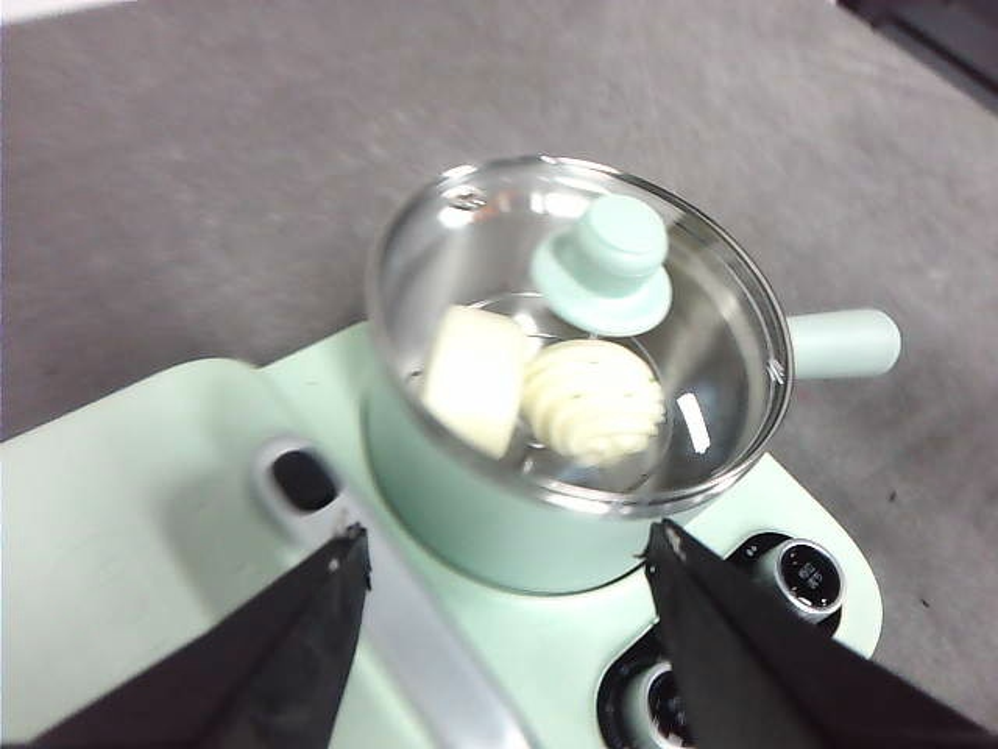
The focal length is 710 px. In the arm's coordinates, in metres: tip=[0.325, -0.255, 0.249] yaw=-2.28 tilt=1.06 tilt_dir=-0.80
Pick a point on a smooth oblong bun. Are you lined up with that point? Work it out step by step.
Smooth oblong bun: at (471, 376)
Going straight down, the gripper lands at: (461, 694)
Error right in the picture ~ 0.000 m
Error up in the picture ~ 0.111 m
Picture right, in the arm's axes = (cos(yaw), sin(yaw)) = (cos(-2.28), sin(-2.28)) = (-0.651, -0.759)
Picture up, in the arm's axes = (-sin(yaw), cos(yaw)) = (0.759, -0.651)
Move = error right * picture right + error up * picture up = 0.000 * (-0.651, -0.759) + 0.111 * (0.759, -0.651) = (0.084, -0.072) m
Target = tip + move = (0.325, -0.255) + (0.084, -0.072) = (0.409, -0.327) m
Distance to move = sqrt(0.084**2 + (-0.072)**2) = 0.111 m
Lined up (within 0.02 m)? 0.111 >= 0.02, so no
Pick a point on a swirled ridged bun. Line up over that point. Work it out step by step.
Swirled ridged bun: at (593, 400)
Going straight down, the gripper lands at: (461, 694)
Error right in the picture ~ 0.047 m
Error up in the picture ~ 0.109 m
Picture right, in the arm's axes = (cos(yaw), sin(yaw)) = (cos(-2.28), sin(-2.28)) = (-0.651, -0.759)
Picture up, in the arm's axes = (-sin(yaw), cos(yaw)) = (0.759, -0.651)
Move = error right * picture right + error up * picture up = 0.047 * (-0.651, -0.759) + 0.109 * (0.759, -0.651) = (0.052, -0.107) m
Target = tip + move = (0.325, -0.255) + (0.052, -0.107) = (0.377, -0.362) m
Distance to move = sqrt(0.052**2 + (-0.107)**2) = 0.119 m
Lined up before moving (within 0.02 m)? 0.119 >= 0.02, so no
